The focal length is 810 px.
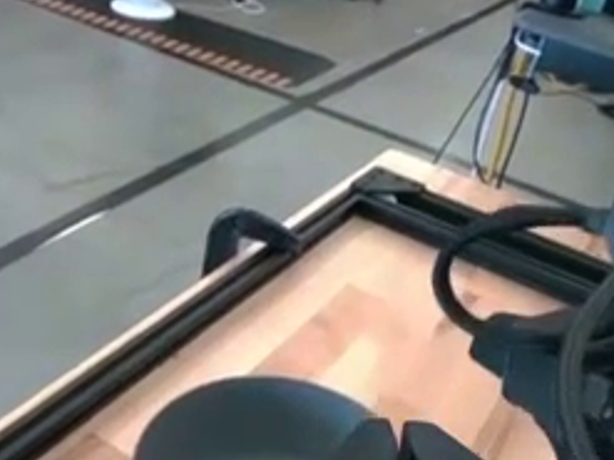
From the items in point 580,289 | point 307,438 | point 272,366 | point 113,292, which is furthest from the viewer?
point 113,292

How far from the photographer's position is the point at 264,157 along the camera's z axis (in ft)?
9.371

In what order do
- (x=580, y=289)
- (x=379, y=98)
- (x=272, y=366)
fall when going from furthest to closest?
(x=379, y=98)
(x=580, y=289)
(x=272, y=366)

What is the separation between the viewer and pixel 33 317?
1.958m

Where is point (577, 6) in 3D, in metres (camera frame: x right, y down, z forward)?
(0.386, -0.315, 1.171)

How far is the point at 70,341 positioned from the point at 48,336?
0.182 ft

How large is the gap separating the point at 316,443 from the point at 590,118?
358.4 centimetres

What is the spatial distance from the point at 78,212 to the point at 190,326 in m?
1.868

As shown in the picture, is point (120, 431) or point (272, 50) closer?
point (120, 431)

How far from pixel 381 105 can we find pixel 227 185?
1.028 metres

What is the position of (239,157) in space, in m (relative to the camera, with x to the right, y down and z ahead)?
(-0.230, -0.242, 2.829)

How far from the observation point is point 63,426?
0.504 m

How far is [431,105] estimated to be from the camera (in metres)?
3.502

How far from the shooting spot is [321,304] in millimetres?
674

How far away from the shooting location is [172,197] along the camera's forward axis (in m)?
2.531

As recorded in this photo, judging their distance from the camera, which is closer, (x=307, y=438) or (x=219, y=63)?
(x=307, y=438)

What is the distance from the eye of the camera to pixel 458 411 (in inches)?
22.95

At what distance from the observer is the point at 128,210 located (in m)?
2.434

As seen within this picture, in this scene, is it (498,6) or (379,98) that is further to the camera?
(498,6)

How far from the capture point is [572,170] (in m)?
3.240

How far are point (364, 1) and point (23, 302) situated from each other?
10.384 ft

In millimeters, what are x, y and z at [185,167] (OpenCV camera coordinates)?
(-400, -199, 2701)

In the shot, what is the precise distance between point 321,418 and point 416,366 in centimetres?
14.7
